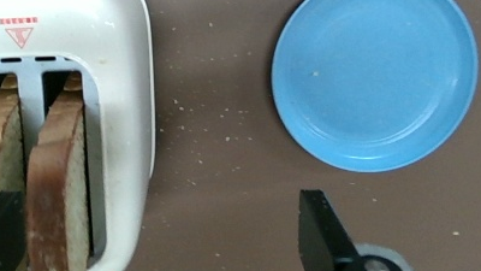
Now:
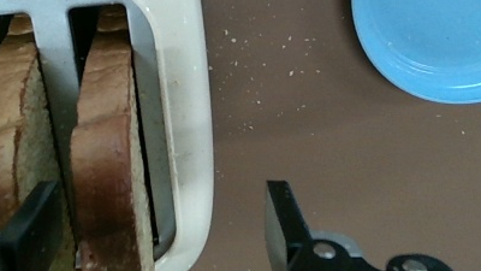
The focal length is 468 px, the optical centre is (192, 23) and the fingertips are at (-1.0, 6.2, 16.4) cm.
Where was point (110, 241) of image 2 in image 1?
[46, 218]
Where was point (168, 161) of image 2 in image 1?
[103, 186]
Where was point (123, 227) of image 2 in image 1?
[56, 210]
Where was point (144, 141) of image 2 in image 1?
[88, 170]
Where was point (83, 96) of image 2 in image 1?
[44, 129]
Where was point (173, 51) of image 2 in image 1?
[111, 105]
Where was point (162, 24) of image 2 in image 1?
[104, 86]
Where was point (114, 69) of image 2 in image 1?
[67, 113]
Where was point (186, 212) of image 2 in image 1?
[114, 227]
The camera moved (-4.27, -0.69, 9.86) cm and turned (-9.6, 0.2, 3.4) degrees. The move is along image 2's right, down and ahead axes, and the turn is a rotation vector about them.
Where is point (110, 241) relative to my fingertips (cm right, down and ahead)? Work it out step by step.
Same point in image 1: (46, 218)
Lens distortion: small
Corrected for the turn = (46, 218) rotated by (9.6, -0.2, -3.4) degrees = (61, 139)
Parallax in y = 139 - 241 = -102 px
Pixels from centre = 139 - 23 = 116 px
Depth = (focal length * move down - pixels from centre * move ahead) / parallax = (468 * (-0.69) - 116 * 9.86) / (-102) = (-322.92 - 1143.76) / (-102) = -1466.68 / (-102) = 14.4 cm
Right of the camera = (x - centre x) * depth / focal length = (110 - 192) * 14.4 / 468 = -2.5 cm
Down from the camera = (y - centre y) * depth / focal length = (241 - 23) * 14.4 / 468 = 6.7 cm
Offset = (right, down, depth) - fingertips = (-2.5, 6.7, 14.4) - (-1.0, 6.2, 16.4) = (-1.5, 0.5, -2.0) cm
Between the fingers? yes
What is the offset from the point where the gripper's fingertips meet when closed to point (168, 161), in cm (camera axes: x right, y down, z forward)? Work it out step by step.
Same point in image 1: (103, 186)
Lens distortion: small
Corrected for the turn = (103, 186) rotated by (9.6, -0.2, -3.4) degrees = (112, 107)
Parallax in x = 112 - 168 = -56 px
Pixels from centre = 112 - 192 = -80 px
Depth = (focal length * move right - pixels from centre * move ahead) / parallax = (468 * (-4.27) - (-80) * 9.86) / (-56) = (-1998.36 - (-788.8)) / (-56) = -1209.56 / (-56) = 21.6 cm
Right of the camera = (x - centre x) * depth / focal length = (168 - 192) * 21.6 / 468 = -1.1 cm
Down from the camera = (y - centre y) * depth / focal length = (161 - 23) * 21.6 / 468 = 6.4 cm
Offset = (right, down, depth) - fingertips = (-1.1, 6.4, 21.6) - (-1.0, 6.2, 16.4) = (-0.1, 0.2, 5.2) cm
Between the fingers? no
